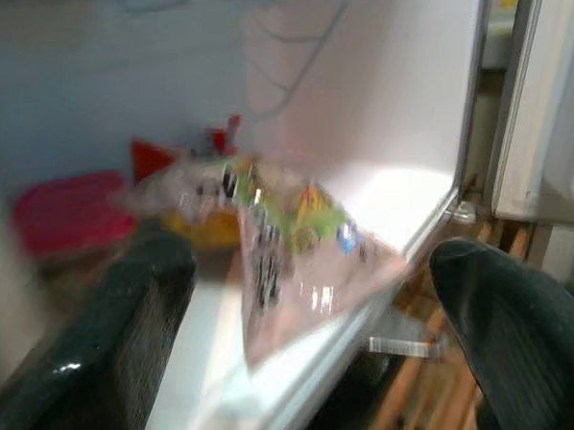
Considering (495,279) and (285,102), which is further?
(285,102)

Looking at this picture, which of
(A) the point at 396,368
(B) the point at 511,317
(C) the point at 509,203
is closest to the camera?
(B) the point at 511,317

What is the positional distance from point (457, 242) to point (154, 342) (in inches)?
2.85

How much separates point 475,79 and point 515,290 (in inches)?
11.54

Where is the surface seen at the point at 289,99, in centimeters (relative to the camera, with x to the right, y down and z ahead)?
(0.3, -12.0, 40.3)

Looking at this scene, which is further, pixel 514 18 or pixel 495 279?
pixel 514 18

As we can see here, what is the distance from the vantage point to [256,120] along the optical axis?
406 millimetres

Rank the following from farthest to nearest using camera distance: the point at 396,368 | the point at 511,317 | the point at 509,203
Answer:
1. the point at 509,203
2. the point at 396,368
3. the point at 511,317

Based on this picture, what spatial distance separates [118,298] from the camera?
0.065m

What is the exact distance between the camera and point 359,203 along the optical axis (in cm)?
36.7

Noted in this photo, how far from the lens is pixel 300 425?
0.185 metres

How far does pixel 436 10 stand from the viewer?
0.300m

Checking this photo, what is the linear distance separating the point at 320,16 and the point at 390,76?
83 mm

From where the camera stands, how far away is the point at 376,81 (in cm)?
35.0

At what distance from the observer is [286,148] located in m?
0.427

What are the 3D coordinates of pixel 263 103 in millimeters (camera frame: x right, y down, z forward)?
(-24, -117, 406)

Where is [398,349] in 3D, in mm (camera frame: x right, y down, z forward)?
(74, 89, 259)

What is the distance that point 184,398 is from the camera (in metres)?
0.191

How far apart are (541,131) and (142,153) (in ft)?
0.947

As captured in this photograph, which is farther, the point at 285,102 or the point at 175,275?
the point at 285,102

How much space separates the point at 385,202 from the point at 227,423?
0.811 feet

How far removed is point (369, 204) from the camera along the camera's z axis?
365 millimetres

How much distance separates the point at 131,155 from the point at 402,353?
23.3 centimetres
